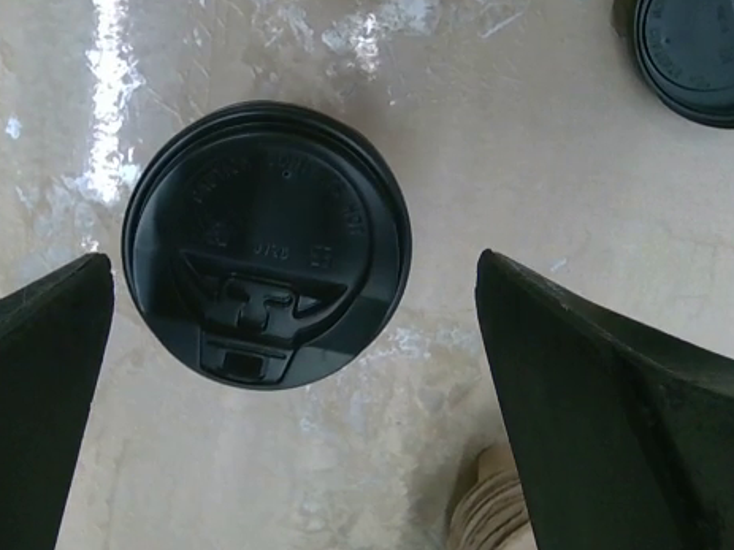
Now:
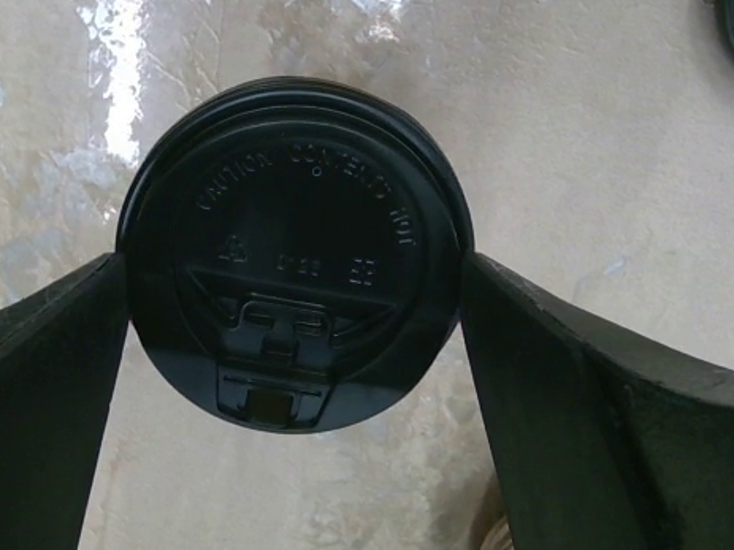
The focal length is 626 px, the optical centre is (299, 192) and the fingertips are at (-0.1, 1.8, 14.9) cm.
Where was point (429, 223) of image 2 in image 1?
[374, 218]
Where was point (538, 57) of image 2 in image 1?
[482, 85]
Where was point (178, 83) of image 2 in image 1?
[174, 114]
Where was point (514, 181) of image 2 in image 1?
[467, 192]
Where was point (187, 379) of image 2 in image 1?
[178, 342]
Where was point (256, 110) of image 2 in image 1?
[237, 125]
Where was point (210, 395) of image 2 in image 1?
[195, 356]
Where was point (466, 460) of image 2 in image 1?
[439, 446]
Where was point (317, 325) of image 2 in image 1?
[284, 301]
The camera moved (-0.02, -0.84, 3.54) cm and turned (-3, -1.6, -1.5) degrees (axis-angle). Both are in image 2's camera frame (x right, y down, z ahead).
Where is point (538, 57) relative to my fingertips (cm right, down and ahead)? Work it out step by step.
Match in image 1: (482, 85)
Lens distortion: small
Corrected for the turn = (482, 85) rotated by (3, 1.6, 1.5) degrees = (506, 55)
Parallax in x = 506 - 538 = -32 px
Pixels from centre = 506 - 299 = 207 px
Depth = (focal length * move right - pixels from centre * move ahead) / parallax = (626 * (-0.02) - 207 * 3.54) / (-32) = (-12.52 - 732.78) / (-32) = -745.3 / (-32) = 23.3 cm
Right of the camera = (x - centre x) * depth / focal length = (538 - 299) * 23.3 / 626 = 8.9 cm
Down from the camera = (y - centre y) * depth / focal length = (57 - 192) * 23.3 / 626 = -5.0 cm
Offset = (right, down, depth) - fingertips = (8.9, -5.0, 23.3) - (-0.1, 1.8, 14.9) = (9.0, -6.8, 8.4) cm
Would the fingertips close on that exact spot? no
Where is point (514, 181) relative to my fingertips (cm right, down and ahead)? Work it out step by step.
Match in image 1: (467, 192)
Lens distortion: small
Corrected for the turn = (467, 192) rotated by (3, 1.6, 1.5) degrees = (486, 164)
Parallax in x = 486 - 514 = -28 px
Pixels from centre = 486 - 299 = 187 px
Depth = (focal length * move right - pixels from centre * move ahead) / parallax = (626 * (-0.02) - 187 * 3.54) / (-28) = (-12.52 - 661.98) / (-28) = -674.5 / (-28) = 24.1 cm
Right of the camera = (x - centre x) * depth / focal length = (514 - 299) * 24.1 / 626 = 8.3 cm
Down from the camera = (y - centre y) * depth / focal length = (181 - 192) * 24.1 / 626 = -0.4 cm
Offset = (right, down, depth) - fingertips = (8.3, -0.4, 24.1) - (-0.1, 1.8, 14.9) = (8.4, -2.2, 9.2) cm
Would the fingertips close on that exact spot? no
